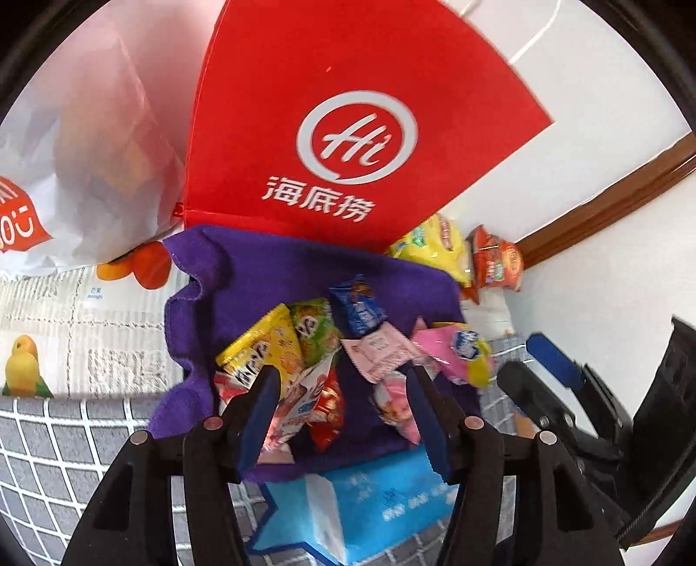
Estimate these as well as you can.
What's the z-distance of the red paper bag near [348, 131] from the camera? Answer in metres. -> 0.153 m
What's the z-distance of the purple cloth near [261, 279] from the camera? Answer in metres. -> 0.253 m
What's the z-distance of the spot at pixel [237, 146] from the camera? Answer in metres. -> 0.148 m
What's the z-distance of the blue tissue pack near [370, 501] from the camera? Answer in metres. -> 0.165 m
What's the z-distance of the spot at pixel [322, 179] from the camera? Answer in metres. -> 0.193 m
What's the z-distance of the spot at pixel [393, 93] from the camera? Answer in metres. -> 0.125 m
